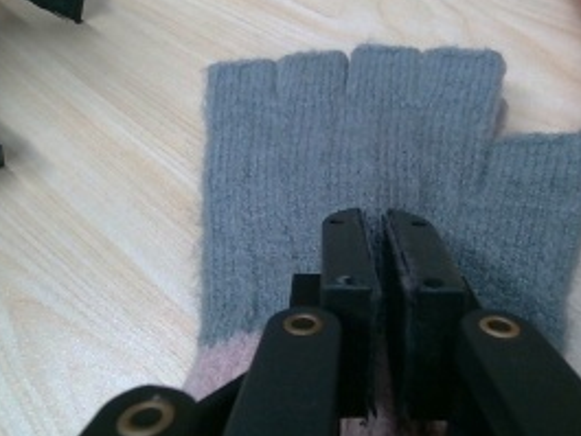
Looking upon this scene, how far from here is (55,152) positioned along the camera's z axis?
204mm

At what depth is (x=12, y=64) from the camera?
0.23 m

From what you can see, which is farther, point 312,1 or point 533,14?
point 312,1

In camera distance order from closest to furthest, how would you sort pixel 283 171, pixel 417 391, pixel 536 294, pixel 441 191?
pixel 417 391
pixel 536 294
pixel 441 191
pixel 283 171

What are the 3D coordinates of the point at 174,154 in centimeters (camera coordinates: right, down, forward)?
(-4.4, -2.4, 18.6)

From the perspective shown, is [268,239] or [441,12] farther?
[441,12]

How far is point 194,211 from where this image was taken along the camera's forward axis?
0.569 ft

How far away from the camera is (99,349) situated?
16.2 centimetres

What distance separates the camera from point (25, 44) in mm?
238

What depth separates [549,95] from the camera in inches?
6.09

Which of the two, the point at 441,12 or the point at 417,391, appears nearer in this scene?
the point at 417,391

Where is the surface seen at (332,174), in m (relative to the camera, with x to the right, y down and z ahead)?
(0.013, -0.013, 0.143)

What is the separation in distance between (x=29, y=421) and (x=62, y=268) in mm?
52

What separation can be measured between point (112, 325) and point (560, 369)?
143mm

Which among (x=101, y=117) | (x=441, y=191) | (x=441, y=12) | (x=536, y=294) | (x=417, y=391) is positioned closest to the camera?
(x=417, y=391)

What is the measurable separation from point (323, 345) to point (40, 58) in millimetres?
226

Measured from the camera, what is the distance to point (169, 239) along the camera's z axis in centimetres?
17.1

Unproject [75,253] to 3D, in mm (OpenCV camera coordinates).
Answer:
(-78, 13, 181)

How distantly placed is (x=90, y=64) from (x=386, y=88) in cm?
14.2

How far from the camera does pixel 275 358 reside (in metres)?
0.06

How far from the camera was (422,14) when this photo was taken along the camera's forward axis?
18.2 cm

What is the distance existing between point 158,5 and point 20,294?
0.14m

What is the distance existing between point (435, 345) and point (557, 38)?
14.2 centimetres
